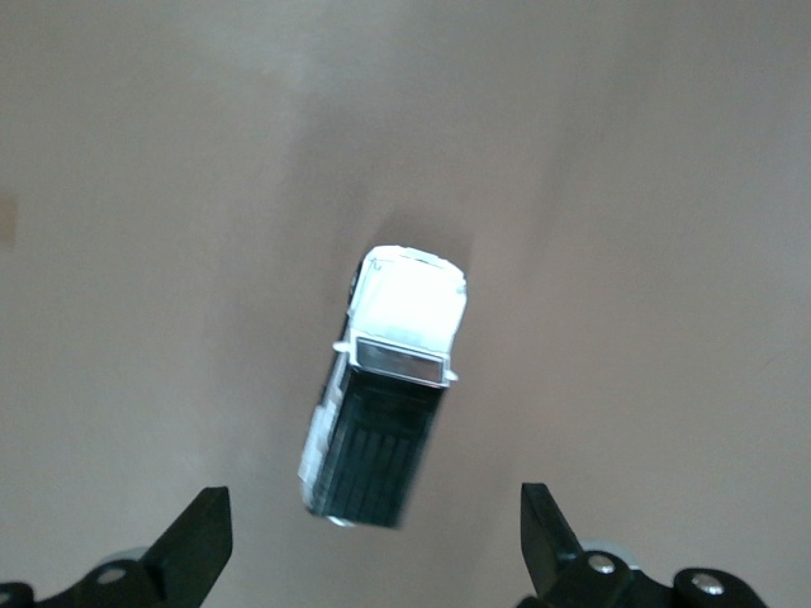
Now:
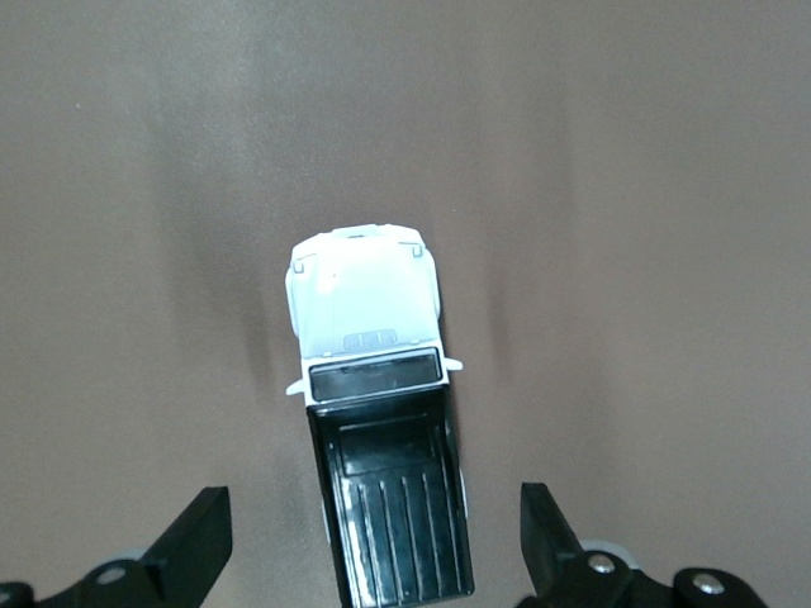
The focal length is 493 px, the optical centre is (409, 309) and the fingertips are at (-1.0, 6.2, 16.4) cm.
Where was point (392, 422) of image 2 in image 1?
[399, 397]
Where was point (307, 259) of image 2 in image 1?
[385, 262]
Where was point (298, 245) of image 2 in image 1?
[380, 247]
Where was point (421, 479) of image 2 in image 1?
[400, 441]
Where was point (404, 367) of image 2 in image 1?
[419, 364]
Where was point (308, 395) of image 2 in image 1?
[353, 357]
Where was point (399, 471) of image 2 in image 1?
[389, 431]
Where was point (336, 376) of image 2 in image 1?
[372, 351]
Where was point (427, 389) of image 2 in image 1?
[429, 385]
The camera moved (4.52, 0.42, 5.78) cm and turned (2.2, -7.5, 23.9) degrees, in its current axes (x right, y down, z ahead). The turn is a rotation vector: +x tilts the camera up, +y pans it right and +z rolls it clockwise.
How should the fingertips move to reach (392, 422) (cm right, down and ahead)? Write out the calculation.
Match in image 1: (399, 397)
Lens distortion: small
Without the rotation = (399, 397) rotated by (-2.2, 7.5, -23.9) degrees = (503, 400)
Shift in x = 503 - 392 = 111 px
Pixels from centre = 503 - 409 = 94 px
Depth = (focal length * move right - pixels from centre * move ahead) / shift = (493 * 4.52 - 94 * 5.78) / 111 = (2228.36 - 543.32) / 111 = 1685.04 / 111 = 15.2 cm
Right of the camera = (x - centre x) * depth / focal length = (392 - 409) * 15.2 / 493 = -0.5 cm
Down from the camera = (y - centre y) * depth / focal length = (422 - 309) * 15.2 / 493 = 3.5 cm
Offset = (right, down, depth) - fingertips = (-0.5, 3.5, 15.2) - (-1.0, 6.2, 16.4) = (0.5, -2.7, -1.2) cm
Between the fingers? no
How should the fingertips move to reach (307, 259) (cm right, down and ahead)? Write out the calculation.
Match in image 1: (385, 262)
Lens distortion: small
Without the rotation = (385, 262) rotated by (-2.2, 7.5, -23.9) degrees = (435, 281)
Shift in x = 435 - 307 = 128 px
Pixels from centre = 435 - 409 = 26 px
Depth = (focal length * move right - pixels from centre * move ahead) / shift = (493 * 4.52 - 26 * 5.78) / 128 = (2228.36 - 150.28) / 128 = 2078.08 / 128 = 16.2 cm
Right of the camera = (x - centre x) * depth / focal length = (307 - 409) * 16.2 / 493 = -3.4 cm
Down from the camera = (y - centre y) * depth / focal length = (259 - 309) * 16.2 / 493 = -1.6 cm
Offset = (right, down, depth) - fingertips = (-3.4, -1.6, 16.2) - (-1.0, 6.2, 16.4) = (-2.4, -7.8, -0.2) cm
Between the fingers? no
